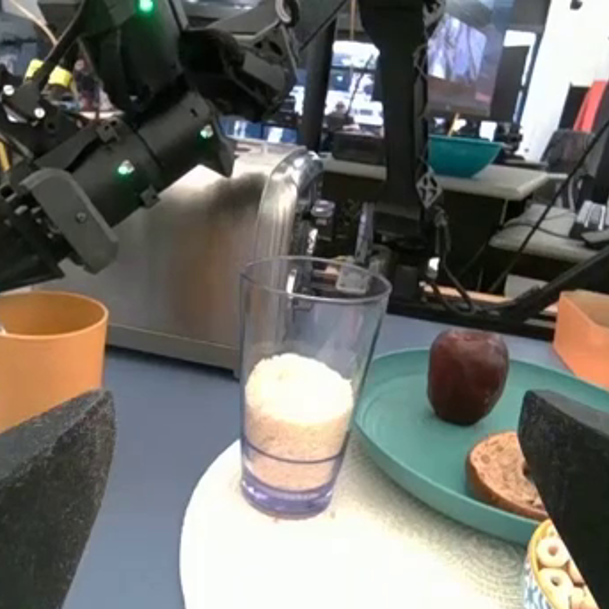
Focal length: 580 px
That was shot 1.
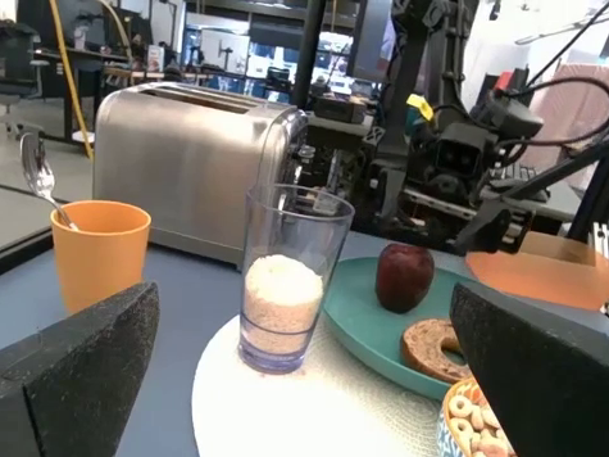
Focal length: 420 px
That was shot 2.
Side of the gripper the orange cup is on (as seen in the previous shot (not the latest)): left
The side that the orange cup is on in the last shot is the left.
